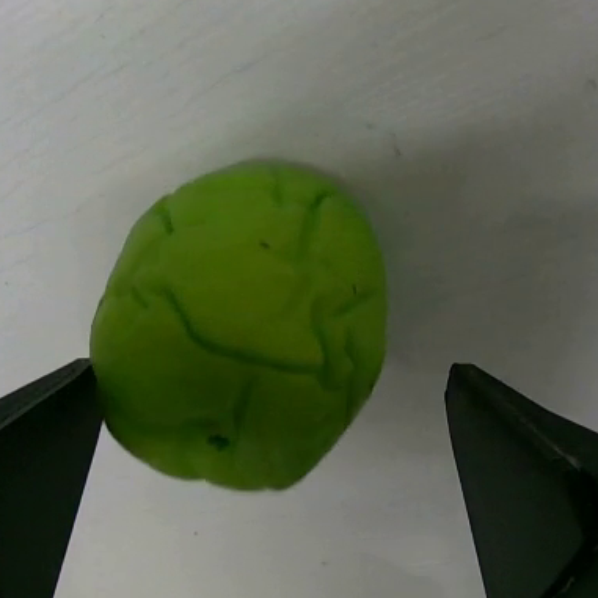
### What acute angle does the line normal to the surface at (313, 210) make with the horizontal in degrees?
7°.

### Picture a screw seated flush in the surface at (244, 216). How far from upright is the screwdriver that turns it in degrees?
76°.

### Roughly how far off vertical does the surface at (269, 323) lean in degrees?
47°.

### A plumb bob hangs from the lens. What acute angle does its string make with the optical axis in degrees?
36°.

